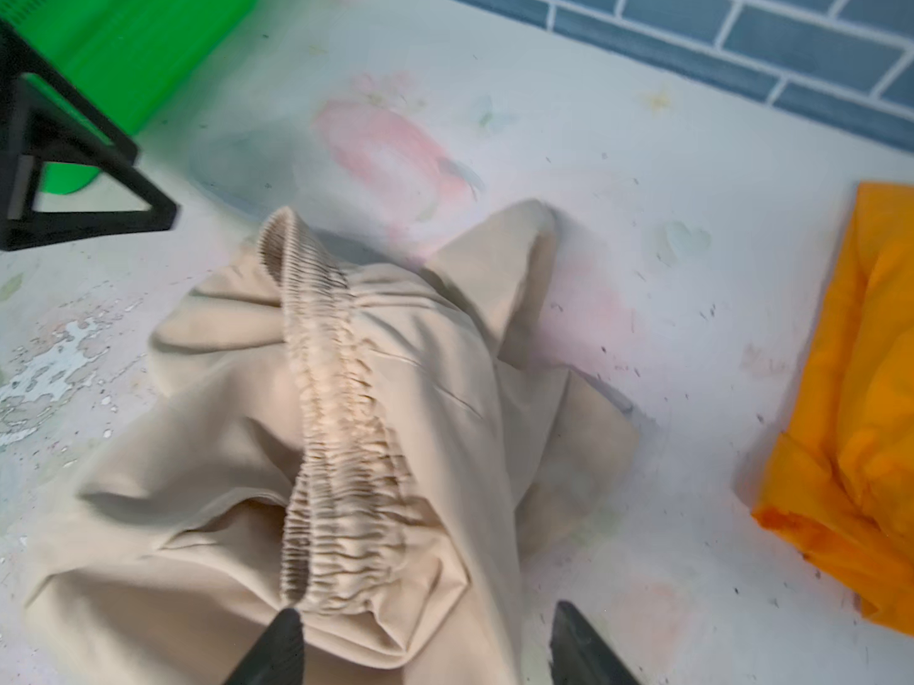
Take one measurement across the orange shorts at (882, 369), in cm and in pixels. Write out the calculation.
True size ≈ 28.4 cm
Endpoints: (882, 183), (882, 625)
Apparent size = 625 − 183 = 442 px
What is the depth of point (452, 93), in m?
0.403
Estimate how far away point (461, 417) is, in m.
0.194
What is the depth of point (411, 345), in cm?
20.0
